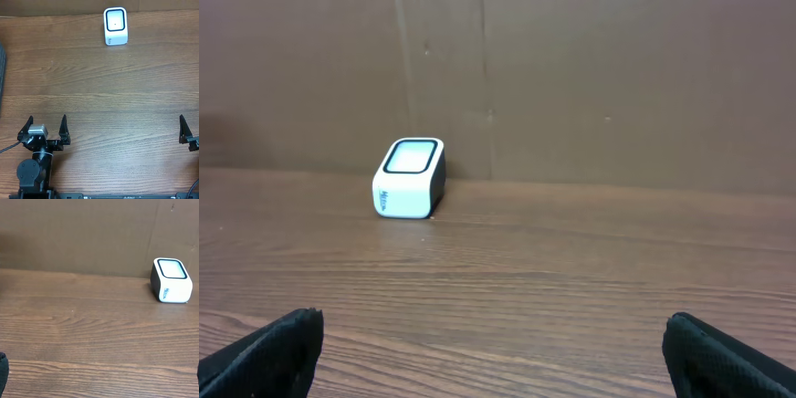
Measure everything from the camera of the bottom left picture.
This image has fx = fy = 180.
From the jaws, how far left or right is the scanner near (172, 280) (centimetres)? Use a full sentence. Measured sideways from the fingers, the position of the scanner near (172, 280) is 19.0 cm right.
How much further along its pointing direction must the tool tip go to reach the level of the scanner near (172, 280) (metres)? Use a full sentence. The gripper's remaining advance to be level with the scanner near (172, 280) is 0.372 m.
